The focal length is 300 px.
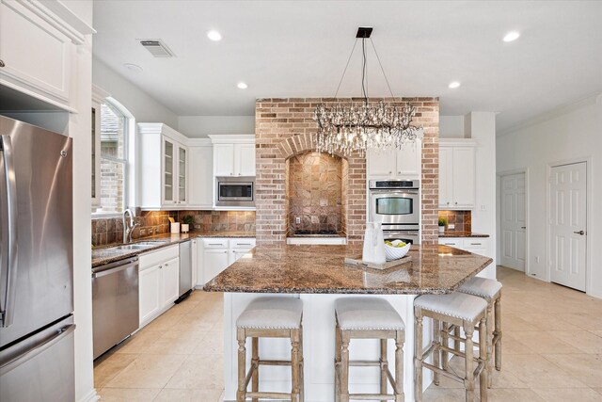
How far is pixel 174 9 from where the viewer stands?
93.6 inches

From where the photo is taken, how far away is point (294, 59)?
10.5 feet

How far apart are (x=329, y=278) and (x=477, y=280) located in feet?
4.44

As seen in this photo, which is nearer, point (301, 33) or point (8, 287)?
point (8, 287)

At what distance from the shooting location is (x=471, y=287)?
2.30 metres

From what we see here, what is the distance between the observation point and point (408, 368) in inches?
80.0

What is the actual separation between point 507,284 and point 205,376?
499cm

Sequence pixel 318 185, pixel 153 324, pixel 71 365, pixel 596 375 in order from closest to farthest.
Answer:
pixel 71 365
pixel 596 375
pixel 153 324
pixel 318 185

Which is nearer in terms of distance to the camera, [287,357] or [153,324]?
[287,357]

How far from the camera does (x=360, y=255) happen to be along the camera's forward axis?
255 cm

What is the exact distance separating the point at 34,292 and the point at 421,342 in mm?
2207

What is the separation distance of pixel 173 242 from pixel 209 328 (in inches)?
46.5

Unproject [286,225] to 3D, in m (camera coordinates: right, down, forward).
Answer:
(-0.21, 0.36, 4.43)

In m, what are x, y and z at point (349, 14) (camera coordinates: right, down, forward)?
(0.39, -1.49, 2.42)

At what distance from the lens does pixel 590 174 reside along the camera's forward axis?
4453mm

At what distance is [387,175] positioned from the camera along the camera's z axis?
426 cm

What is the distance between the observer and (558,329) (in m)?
3.27

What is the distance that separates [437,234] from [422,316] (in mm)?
2648

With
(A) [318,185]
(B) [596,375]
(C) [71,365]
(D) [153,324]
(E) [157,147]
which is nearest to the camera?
(C) [71,365]

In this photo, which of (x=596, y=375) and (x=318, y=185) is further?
(x=318, y=185)

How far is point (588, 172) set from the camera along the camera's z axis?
14.7 ft

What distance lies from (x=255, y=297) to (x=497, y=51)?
3.26 m

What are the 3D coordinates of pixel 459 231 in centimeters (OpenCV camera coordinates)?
(269, 51, 513)
